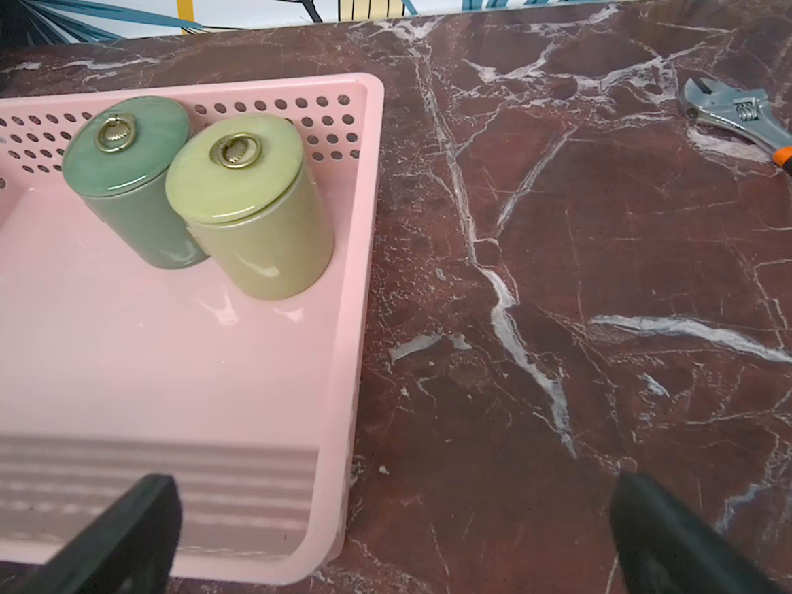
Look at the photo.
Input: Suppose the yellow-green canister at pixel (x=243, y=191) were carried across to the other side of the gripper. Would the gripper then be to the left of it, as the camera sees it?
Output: yes
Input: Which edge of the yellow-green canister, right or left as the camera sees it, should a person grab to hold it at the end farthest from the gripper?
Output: left
